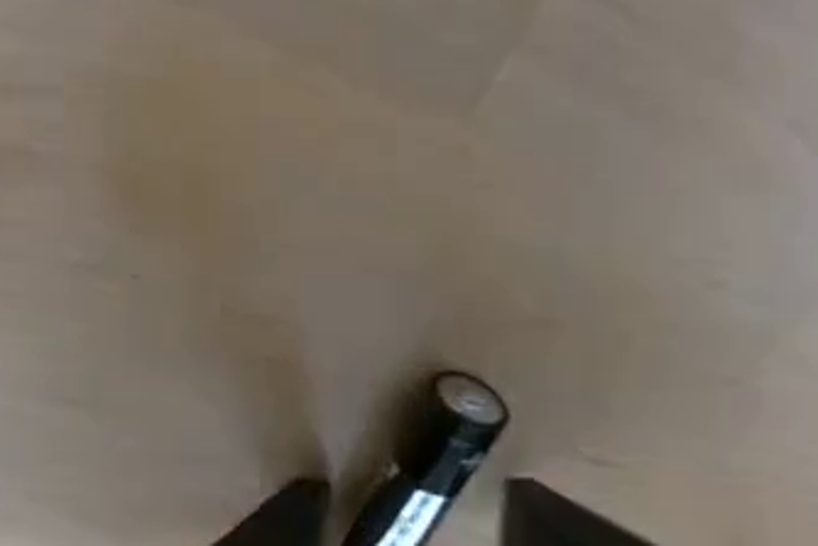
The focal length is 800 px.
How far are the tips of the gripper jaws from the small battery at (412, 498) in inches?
0.5 inches
